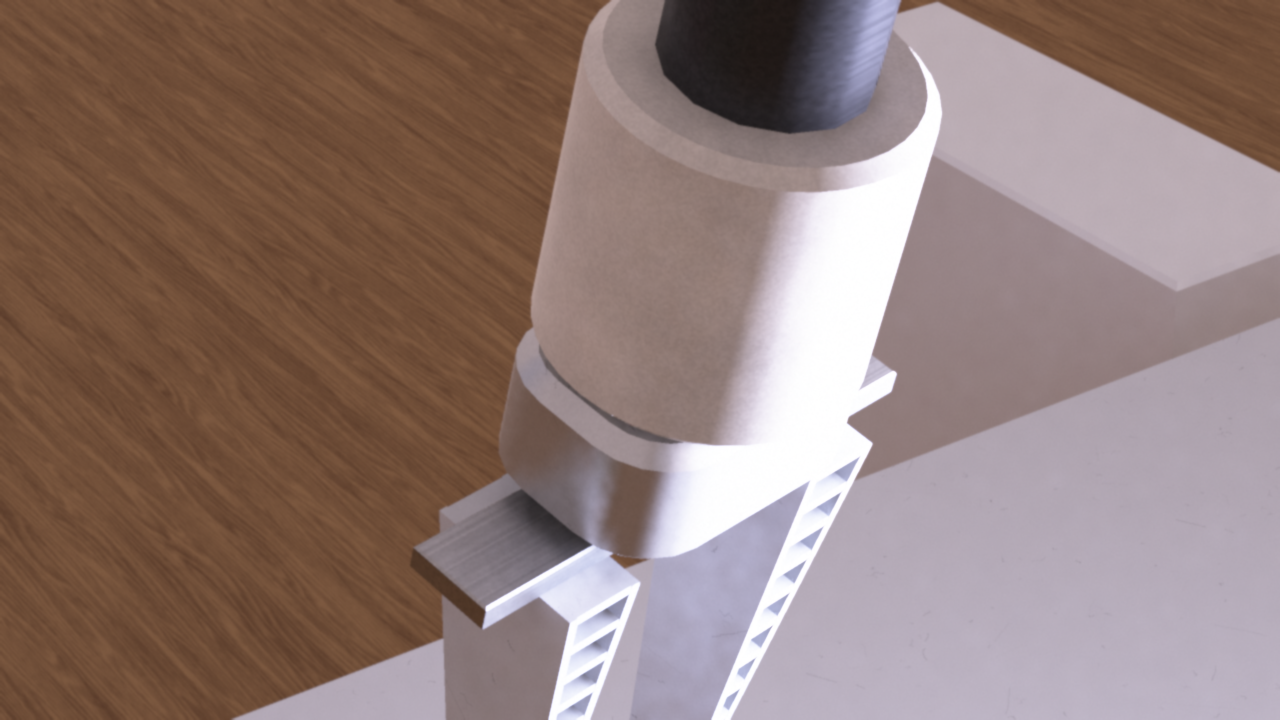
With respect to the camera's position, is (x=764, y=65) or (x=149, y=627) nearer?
(x=764, y=65)

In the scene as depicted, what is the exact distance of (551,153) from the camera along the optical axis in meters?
3.377

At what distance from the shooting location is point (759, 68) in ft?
1.724

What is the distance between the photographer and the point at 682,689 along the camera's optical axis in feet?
2.225

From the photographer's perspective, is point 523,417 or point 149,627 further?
point 149,627

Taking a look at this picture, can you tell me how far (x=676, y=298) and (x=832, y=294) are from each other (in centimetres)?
2.8

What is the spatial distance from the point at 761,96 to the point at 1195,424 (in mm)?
1012

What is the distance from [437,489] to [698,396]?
7.300 ft

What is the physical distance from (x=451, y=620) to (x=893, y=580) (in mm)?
796

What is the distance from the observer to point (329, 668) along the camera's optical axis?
8.303 feet

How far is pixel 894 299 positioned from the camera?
215.3cm

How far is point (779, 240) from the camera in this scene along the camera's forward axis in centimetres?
53.3

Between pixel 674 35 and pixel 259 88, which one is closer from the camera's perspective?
pixel 674 35

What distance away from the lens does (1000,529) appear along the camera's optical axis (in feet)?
4.686

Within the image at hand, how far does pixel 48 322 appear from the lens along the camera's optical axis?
10.059 ft

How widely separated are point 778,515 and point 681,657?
0.057 m

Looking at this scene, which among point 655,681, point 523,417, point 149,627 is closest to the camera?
point 523,417

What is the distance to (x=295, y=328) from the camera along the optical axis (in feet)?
9.980

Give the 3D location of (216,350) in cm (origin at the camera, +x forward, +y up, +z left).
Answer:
(300.7, 0.9, 41.4)

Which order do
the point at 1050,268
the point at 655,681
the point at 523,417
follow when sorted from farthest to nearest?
the point at 1050,268, the point at 655,681, the point at 523,417

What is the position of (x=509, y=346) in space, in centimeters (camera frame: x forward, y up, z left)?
(299.9, 1.3, 12.7)

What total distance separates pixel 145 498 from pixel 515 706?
2.200 meters

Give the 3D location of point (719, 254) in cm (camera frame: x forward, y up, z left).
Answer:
(53.6, 1.8, -1.4)
